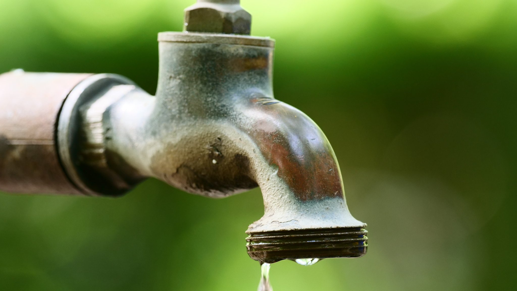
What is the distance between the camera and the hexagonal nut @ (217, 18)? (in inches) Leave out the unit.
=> 8.2
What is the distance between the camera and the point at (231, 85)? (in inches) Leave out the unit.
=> 8.1
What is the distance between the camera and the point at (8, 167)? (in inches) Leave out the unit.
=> 8.9
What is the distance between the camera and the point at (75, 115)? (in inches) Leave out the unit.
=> 8.8
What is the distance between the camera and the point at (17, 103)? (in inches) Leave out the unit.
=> 9.0
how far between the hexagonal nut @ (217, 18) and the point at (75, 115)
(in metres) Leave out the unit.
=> 0.044
